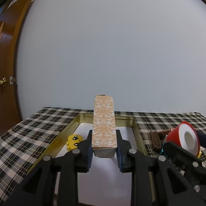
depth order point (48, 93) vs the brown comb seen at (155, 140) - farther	point (48, 93)
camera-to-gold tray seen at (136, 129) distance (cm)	25.6
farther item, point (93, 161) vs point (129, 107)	point (129, 107)
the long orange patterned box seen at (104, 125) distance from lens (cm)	10.1
